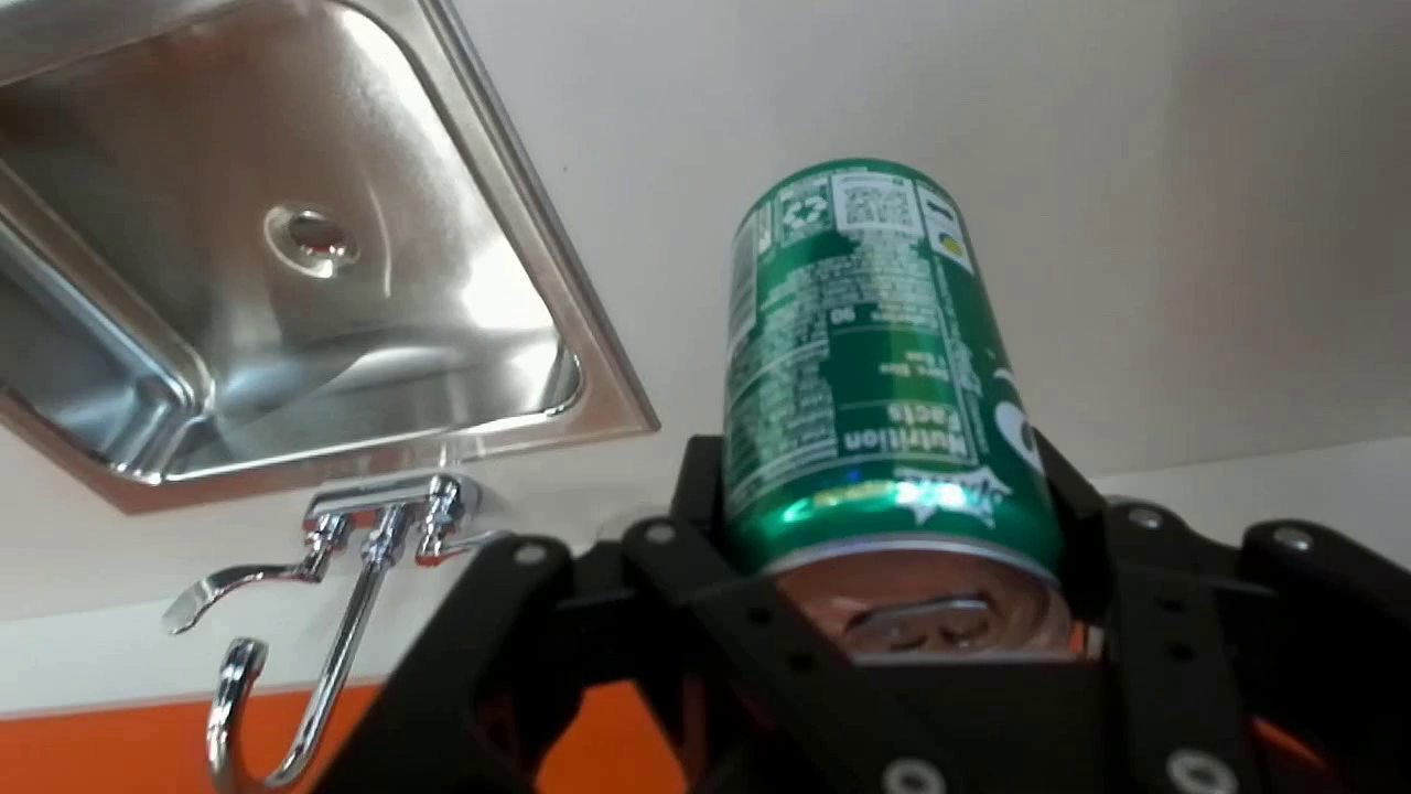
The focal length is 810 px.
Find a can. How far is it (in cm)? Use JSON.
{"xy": [889, 511], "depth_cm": 11.5}
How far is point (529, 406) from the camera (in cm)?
58.8
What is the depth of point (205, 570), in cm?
75.5
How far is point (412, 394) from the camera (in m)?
0.638
